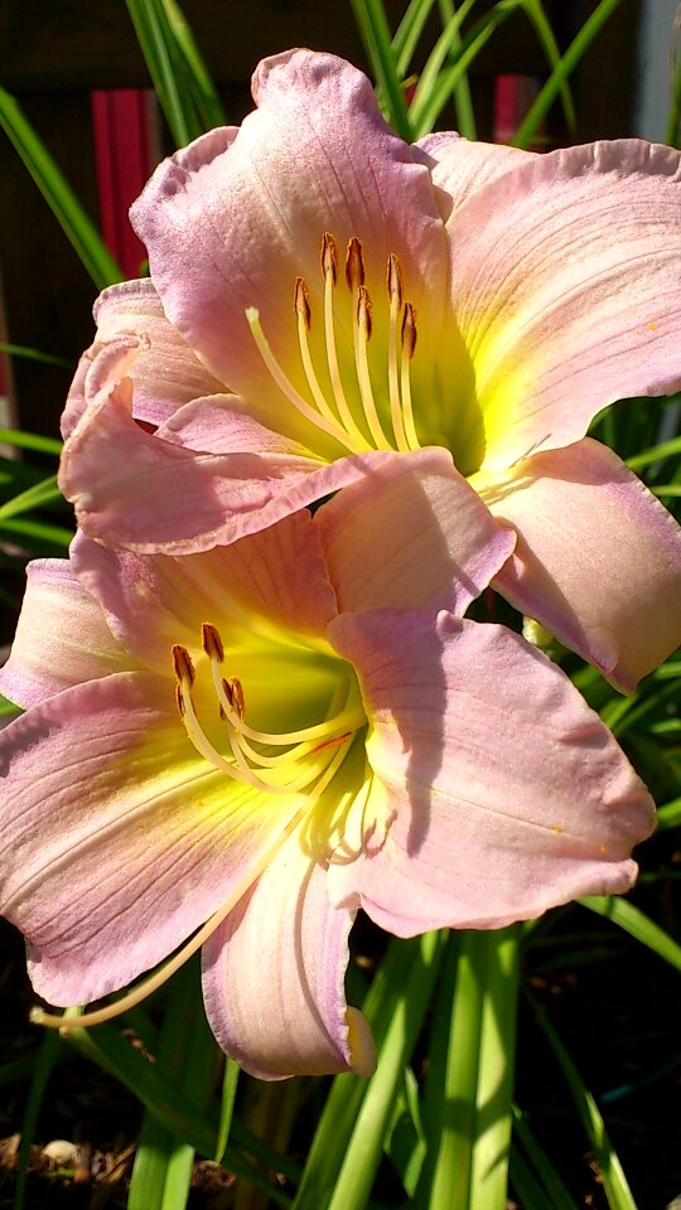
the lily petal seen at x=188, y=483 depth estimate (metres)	0.28
